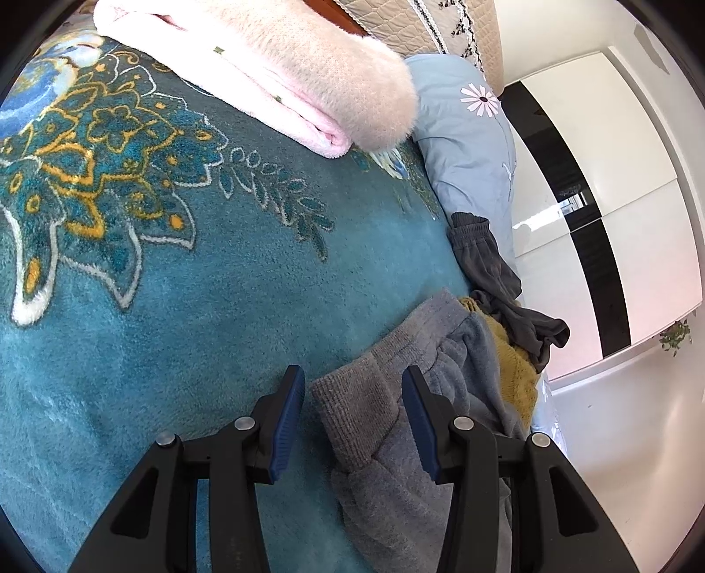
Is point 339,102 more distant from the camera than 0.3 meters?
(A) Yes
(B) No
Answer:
B
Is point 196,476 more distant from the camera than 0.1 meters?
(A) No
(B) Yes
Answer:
A
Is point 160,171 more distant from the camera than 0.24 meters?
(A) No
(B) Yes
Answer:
A
